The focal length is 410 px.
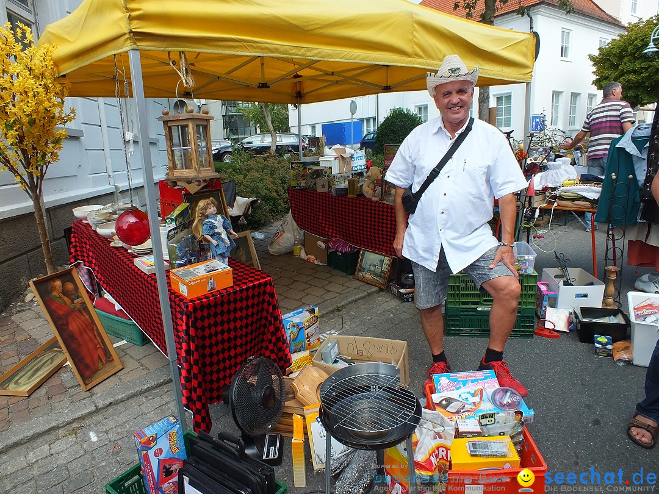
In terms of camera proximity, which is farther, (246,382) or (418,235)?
(418,235)

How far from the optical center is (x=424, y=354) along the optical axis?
10.7 feet

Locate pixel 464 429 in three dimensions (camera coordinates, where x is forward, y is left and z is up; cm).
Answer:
(190, -63, -85)

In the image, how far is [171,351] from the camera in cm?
230

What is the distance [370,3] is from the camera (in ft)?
9.02

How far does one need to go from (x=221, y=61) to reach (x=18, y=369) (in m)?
3.48

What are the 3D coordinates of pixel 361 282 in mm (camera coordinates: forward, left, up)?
(4730, -371, -406)

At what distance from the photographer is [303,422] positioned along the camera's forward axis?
2.31 m

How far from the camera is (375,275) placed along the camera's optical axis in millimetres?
4605

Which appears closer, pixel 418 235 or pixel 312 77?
pixel 418 235

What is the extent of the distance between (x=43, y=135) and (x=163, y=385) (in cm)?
225

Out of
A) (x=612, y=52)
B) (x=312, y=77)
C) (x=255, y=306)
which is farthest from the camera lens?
(x=612, y=52)

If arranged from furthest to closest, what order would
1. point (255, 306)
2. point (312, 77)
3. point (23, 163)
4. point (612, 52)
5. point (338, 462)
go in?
point (612, 52) → point (312, 77) → point (23, 163) → point (255, 306) → point (338, 462)

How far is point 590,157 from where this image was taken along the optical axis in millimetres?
5762

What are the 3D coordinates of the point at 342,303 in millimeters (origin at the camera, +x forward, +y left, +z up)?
(4160, -134, -575)

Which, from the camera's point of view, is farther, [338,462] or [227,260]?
[227,260]

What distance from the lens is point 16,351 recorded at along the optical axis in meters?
3.43

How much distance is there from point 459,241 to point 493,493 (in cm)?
133

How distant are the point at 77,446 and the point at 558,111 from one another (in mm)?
23244

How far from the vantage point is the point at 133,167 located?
27.9 ft

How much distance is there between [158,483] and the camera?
6.21 feet

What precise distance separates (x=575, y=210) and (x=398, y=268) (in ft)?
5.95

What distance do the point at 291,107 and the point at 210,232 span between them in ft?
127
